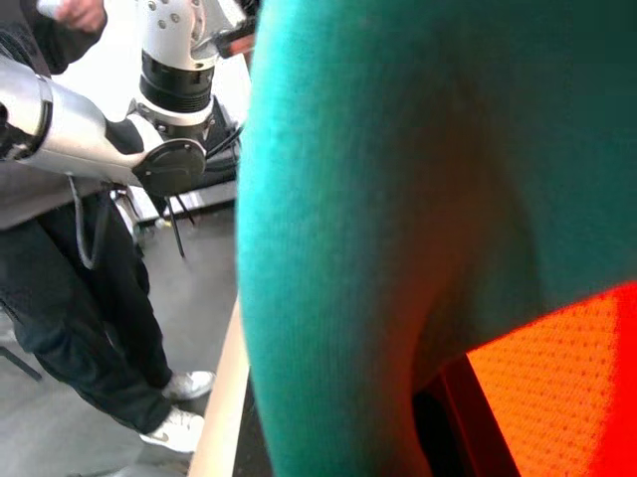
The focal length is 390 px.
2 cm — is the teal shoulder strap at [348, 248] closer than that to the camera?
no
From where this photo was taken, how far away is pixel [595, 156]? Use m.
0.061
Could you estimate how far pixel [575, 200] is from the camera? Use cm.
6.4
